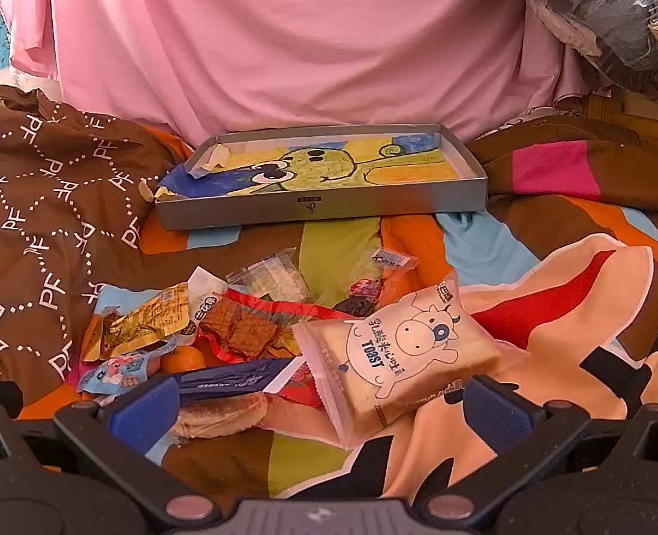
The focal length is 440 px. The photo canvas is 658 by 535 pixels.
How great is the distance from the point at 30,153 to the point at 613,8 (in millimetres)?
694

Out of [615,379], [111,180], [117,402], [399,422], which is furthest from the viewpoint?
[111,180]

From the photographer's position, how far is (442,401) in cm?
25.8

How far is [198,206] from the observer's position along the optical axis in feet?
1.45

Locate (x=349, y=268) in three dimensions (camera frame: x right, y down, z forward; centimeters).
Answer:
(1.8, 0.1, 39.9)

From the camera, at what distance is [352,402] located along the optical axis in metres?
0.26

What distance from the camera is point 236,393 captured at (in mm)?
232

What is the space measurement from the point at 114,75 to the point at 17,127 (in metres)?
0.23

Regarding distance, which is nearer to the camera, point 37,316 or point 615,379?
point 615,379

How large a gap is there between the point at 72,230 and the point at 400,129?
46.6 centimetres

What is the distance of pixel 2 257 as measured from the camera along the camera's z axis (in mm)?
381

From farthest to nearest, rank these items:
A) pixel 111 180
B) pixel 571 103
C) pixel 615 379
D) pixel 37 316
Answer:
pixel 571 103
pixel 111 180
pixel 37 316
pixel 615 379

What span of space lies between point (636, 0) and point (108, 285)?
61.7 cm

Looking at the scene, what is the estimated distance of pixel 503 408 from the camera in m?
0.10

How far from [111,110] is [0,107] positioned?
0.22m

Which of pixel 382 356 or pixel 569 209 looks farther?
pixel 569 209

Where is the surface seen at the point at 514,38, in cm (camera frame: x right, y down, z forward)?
(29.8, -36.7, 60.2)

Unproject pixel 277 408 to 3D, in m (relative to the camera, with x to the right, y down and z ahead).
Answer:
(-0.034, 0.093, 0.282)

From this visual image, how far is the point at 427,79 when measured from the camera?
23.96 inches

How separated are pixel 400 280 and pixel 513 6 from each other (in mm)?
539

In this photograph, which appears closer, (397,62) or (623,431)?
(623,431)

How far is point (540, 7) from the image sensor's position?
0.47 metres

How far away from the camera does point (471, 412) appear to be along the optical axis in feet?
0.41
